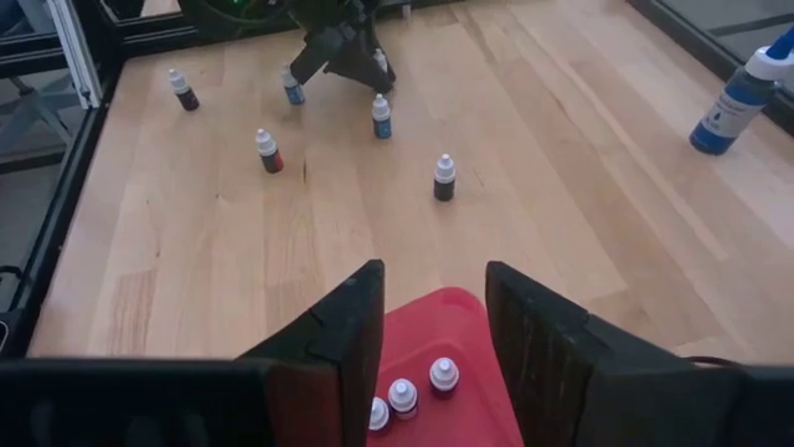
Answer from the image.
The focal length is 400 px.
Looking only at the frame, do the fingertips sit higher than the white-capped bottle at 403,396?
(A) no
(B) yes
(B)
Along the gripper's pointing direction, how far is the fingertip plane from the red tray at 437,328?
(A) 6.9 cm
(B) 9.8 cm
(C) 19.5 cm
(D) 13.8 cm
(D)
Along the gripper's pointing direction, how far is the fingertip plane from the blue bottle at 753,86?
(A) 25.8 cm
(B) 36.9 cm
(A)
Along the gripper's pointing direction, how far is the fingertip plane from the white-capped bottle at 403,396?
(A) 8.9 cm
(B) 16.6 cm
(A)
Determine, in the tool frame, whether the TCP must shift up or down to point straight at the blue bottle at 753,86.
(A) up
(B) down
(A)
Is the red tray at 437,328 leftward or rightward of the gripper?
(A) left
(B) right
(B)
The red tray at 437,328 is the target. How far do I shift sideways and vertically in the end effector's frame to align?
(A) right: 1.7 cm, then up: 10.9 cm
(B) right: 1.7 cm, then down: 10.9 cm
(B)
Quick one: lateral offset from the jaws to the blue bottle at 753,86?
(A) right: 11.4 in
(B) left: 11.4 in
(A)
